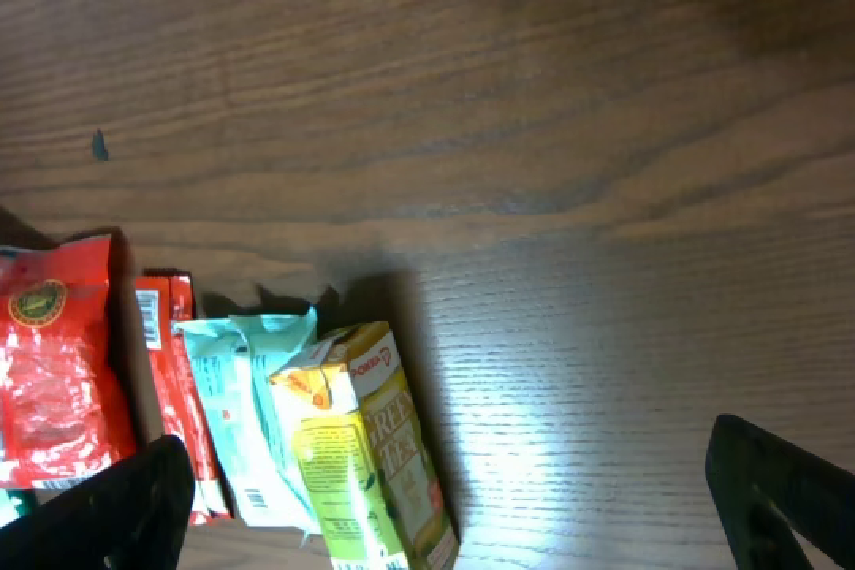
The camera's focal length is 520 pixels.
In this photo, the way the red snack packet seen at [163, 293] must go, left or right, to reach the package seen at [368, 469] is right.
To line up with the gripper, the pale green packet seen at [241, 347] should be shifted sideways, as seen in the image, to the right.
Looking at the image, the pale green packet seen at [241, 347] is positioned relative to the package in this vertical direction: up.
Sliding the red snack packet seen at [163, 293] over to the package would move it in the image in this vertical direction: down.
